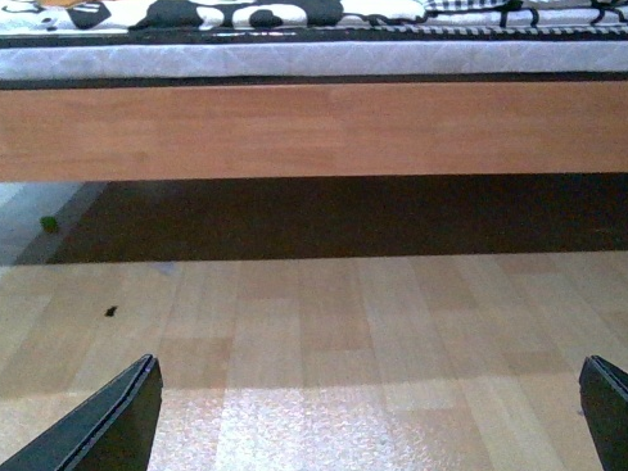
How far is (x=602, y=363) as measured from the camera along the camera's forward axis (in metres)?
0.10

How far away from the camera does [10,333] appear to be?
0.98 m

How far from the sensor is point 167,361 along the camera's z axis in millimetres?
903

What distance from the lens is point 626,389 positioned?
8.7 cm

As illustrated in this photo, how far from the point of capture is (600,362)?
95 millimetres

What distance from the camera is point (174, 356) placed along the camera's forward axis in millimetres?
912

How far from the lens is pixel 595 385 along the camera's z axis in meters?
0.09

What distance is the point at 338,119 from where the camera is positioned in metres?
0.90
